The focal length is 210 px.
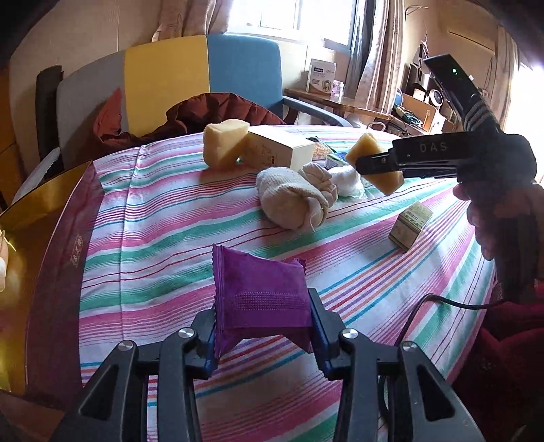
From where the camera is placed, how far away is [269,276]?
0.309 feet

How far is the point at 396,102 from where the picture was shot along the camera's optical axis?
4.562 feet

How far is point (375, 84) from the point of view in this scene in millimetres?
1160

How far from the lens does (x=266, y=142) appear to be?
0.246 metres

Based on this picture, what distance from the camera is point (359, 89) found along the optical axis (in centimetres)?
124.2

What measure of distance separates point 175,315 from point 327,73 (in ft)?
4.536

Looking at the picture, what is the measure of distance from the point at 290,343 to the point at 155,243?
0.142 m

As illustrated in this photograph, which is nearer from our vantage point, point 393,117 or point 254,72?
point 254,72

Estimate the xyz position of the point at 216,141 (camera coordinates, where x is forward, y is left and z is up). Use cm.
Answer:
(22.5, 6.0, 11.3)

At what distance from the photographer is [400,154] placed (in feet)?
0.399

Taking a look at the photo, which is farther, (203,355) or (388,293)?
(388,293)

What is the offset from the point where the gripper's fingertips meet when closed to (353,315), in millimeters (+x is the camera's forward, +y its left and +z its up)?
(7, -64, -23)

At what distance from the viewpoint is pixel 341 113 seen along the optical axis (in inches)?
33.76

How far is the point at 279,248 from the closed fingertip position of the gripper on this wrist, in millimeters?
54

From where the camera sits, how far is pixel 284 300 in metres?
0.090

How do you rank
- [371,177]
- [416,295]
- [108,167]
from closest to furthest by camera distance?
[416,295] → [371,177] → [108,167]

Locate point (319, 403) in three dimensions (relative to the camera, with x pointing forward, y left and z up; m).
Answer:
(0.092, -0.031, -0.098)

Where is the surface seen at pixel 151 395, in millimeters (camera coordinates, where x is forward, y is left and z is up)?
(83, 69, -95)

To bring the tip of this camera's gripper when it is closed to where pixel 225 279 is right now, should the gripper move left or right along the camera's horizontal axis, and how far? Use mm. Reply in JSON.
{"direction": "left", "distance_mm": 18}

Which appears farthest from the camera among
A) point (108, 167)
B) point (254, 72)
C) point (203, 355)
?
point (254, 72)

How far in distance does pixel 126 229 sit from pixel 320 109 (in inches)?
34.69

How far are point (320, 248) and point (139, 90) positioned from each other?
37.10 inches

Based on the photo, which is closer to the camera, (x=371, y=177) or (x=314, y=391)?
(x=314, y=391)

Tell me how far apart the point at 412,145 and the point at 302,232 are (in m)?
0.125

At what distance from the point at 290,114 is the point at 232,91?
1.889ft

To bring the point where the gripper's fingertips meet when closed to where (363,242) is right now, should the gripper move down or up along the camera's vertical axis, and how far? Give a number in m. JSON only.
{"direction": "up", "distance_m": 0.029}

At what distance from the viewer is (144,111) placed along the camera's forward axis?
2.153 ft
